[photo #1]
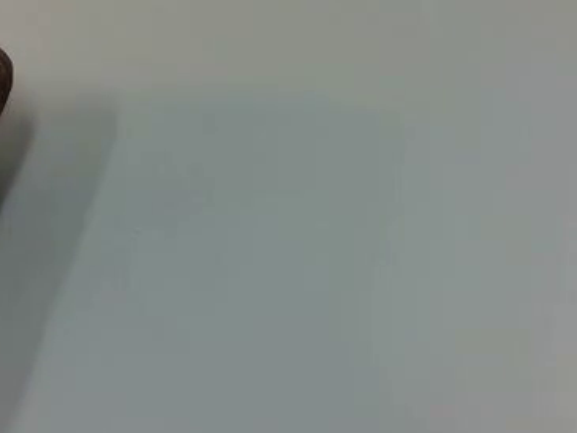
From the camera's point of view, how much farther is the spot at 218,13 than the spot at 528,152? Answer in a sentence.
The depth of the spot at 218,13 exceeds that of the spot at 528,152 by 0.102 m.

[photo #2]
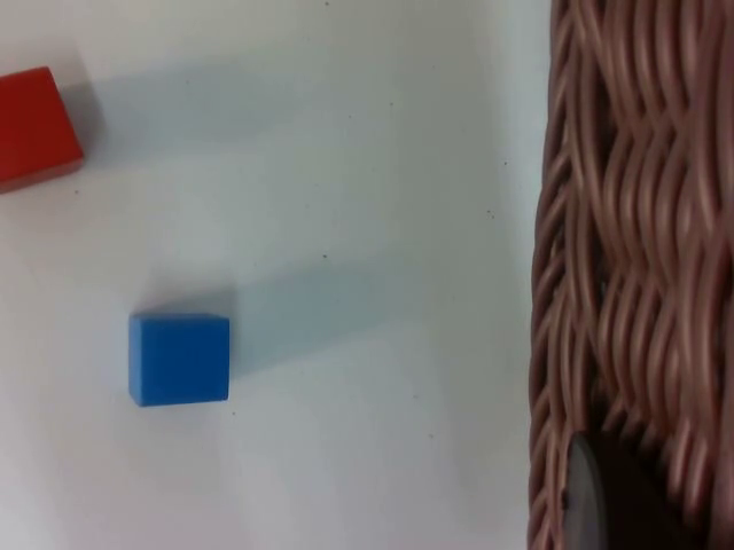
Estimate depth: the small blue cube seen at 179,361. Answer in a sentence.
The small blue cube seen at 179,361 sits 0.231 m from the camera.

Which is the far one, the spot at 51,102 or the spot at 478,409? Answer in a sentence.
Of the spot at 51,102 and the spot at 478,409, the camera is farther from the spot at 478,409.

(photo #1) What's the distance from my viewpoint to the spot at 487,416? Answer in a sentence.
Looking through the camera, the spot at 487,416 is about 0.439 m away.

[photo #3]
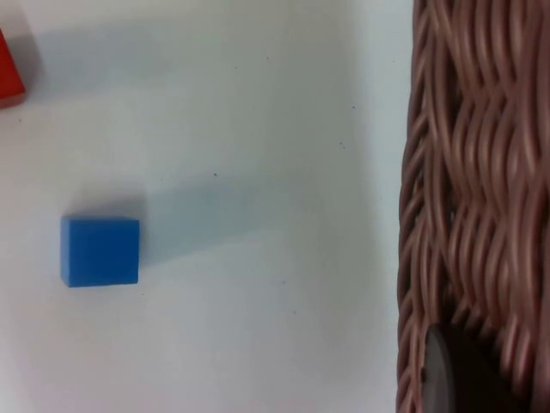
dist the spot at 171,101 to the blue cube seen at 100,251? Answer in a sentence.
The distance separating the spot at 171,101 and the blue cube seen at 100,251 is roughly 0.087 m.

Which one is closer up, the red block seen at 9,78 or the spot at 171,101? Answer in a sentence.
Between the red block seen at 9,78 and the spot at 171,101, the lens is nearest to the red block seen at 9,78.

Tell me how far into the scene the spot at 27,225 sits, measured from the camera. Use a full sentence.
The distance between the camera and the spot at 27,225 comes out to 0.237 m.

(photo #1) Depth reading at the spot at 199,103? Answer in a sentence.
The spot at 199,103 appears at a camera distance of 0.596 m.

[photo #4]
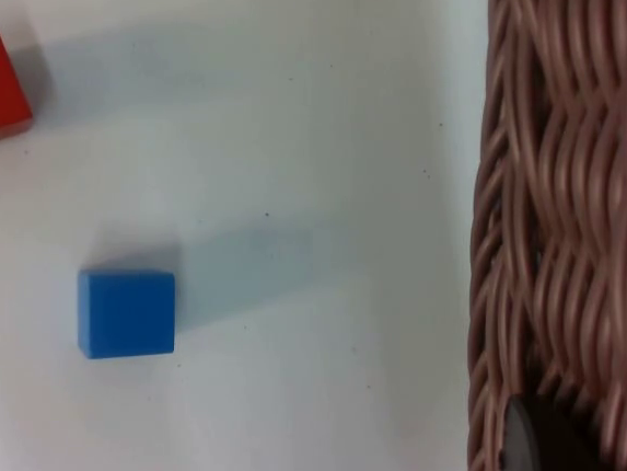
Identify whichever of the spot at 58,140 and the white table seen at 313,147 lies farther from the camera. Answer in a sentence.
Comparing how far the spot at 58,140 and the white table seen at 313,147 are from the camera, the farther is the white table seen at 313,147.

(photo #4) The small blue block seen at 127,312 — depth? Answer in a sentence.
The camera sees the small blue block seen at 127,312 at a depth of 0.229 m.

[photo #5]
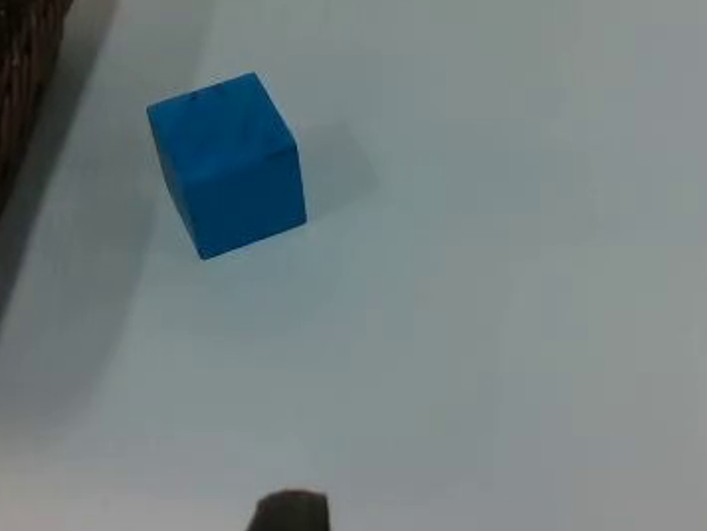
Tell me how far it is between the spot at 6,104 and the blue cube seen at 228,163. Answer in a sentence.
The 3D distance between the spot at 6,104 and the blue cube seen at 228,163 comes to 0.093 m.

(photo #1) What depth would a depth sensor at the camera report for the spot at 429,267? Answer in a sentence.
In camera coordinates, the spot at 429,267 has a depth of 0.500 m.

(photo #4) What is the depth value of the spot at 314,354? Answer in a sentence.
The spot at 314,354 lies at roughly 0.290 m from the camera.

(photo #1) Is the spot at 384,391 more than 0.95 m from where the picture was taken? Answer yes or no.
No.

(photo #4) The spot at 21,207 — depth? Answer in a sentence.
Relative to the camera, the spot at 21,207 sits at a depth of 0.242 m.

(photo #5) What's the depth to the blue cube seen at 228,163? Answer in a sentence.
In camera coordinates, the blue cube seen at 228,163 has a depth of 0.475 m.

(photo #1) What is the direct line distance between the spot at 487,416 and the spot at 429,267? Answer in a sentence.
The spot at 487,416 and the spot at 429,267 sit about 0.091 m from each other.

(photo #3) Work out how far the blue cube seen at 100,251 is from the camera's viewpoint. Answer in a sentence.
The blue cube seen at 100,251 sits 0.225 m from the camera.

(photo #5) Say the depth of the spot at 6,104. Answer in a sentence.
From where the picture was taken, the spot at 6,104 is about 0.483 m away.

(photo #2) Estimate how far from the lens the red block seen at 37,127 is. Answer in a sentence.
From where the picture was taken, the red block seen at 37,127 is about 0.214 m away.

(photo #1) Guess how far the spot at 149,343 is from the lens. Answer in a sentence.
From where the picture was taken, the spot at 149,343 is about 0.473 m away.

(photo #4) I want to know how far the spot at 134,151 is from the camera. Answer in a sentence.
Measured from the camera, the spot at 134,151 is 0.260 m away.

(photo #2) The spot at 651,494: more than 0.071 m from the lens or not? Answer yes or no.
Yes.

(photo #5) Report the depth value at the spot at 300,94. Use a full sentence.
The distance between the camera and the spot at 300,94 comes out to 0.573 m.

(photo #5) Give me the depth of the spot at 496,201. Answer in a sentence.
The z-distance from the camera to the spot at 496,201 is 0.523 m.

